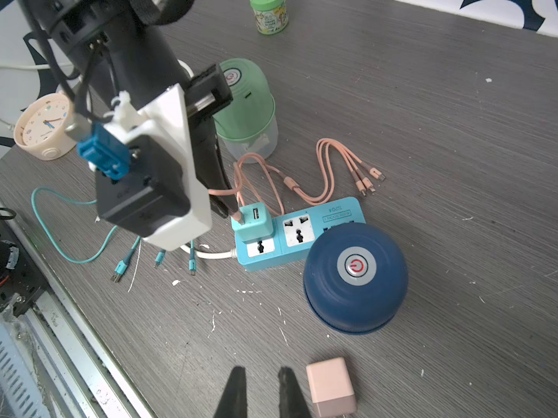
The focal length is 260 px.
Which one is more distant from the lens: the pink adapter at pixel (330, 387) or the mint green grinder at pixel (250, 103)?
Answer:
The mint green grinder
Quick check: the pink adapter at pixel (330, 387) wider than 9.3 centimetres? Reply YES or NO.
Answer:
NO
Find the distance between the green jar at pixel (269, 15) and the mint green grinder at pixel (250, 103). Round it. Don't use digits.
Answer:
Twenty-seven centimetres
